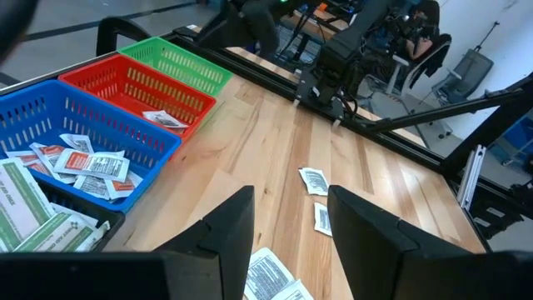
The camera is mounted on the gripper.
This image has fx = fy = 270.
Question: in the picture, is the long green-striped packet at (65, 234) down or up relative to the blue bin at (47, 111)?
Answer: Down

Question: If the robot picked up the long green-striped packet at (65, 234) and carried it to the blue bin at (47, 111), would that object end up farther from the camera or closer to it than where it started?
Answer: Farther

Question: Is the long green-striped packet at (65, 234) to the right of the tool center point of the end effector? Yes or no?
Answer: No

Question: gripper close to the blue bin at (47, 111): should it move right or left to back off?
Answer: Right

